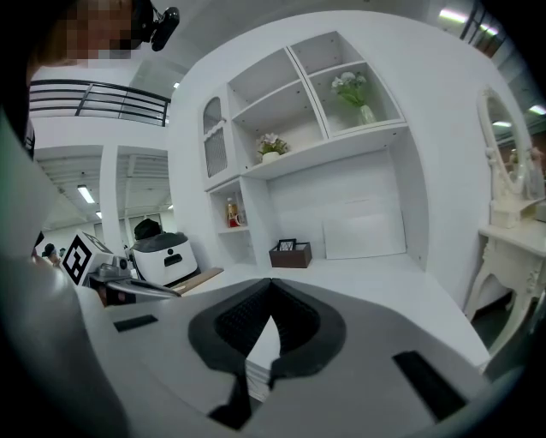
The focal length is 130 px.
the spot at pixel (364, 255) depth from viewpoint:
54.1 centimeters
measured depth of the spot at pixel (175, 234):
104.3 centimeters
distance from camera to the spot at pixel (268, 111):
55.5 centimeters
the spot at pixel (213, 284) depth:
60.5 centimeters
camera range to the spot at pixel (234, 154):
56.4 centimeters
